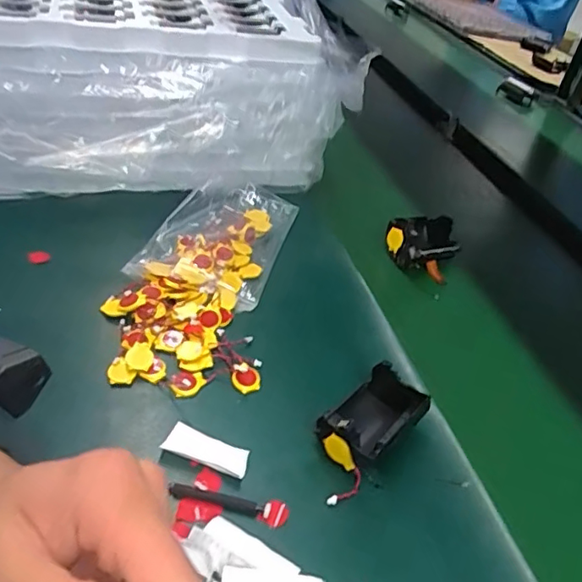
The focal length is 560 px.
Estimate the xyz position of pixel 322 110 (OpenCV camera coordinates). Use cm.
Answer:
(3.5, -19.9, 61.4)

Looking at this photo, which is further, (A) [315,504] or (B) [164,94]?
(B) [164,94]

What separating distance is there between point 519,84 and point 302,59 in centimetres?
74.8

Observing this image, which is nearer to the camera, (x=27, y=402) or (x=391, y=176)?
(x=27, y=402)

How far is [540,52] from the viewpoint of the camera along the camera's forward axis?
1.365 metres

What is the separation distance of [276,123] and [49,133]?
22.0 cm

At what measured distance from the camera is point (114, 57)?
1.691ft

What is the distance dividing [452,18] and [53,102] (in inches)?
53.91

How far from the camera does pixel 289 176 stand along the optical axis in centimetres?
64.8

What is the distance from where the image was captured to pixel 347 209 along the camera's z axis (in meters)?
0.645

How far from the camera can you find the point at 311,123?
0.607 meters

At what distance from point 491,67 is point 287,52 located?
89.3 cm

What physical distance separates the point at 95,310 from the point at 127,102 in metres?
0.206

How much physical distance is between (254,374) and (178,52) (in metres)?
0.320

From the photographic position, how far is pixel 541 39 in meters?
1.431

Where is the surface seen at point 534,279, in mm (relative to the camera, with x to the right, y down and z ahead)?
(278, -13, 637)

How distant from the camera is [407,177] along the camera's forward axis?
2.586ft

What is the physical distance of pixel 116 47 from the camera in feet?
1.699

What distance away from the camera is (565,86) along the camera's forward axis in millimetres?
1066

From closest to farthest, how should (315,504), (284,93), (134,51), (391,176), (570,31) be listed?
(315,504), (134,51), (284,93), (391,176), (570,31)

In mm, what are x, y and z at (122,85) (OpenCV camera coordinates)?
(-158, -192, 521)

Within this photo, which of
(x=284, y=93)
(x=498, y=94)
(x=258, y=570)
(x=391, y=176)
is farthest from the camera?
(x=498, y=94)

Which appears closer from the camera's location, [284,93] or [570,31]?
[284,93]
